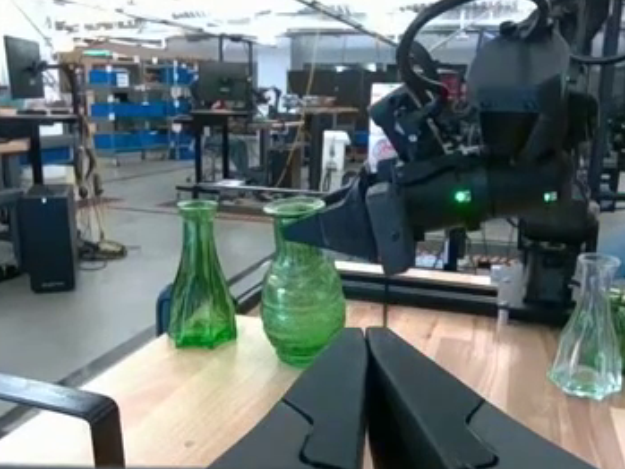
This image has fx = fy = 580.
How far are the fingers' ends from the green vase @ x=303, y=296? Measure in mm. Roughly 364 mm.
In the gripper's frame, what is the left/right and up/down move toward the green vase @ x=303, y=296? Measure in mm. Left 23 mm, down 138 mm.
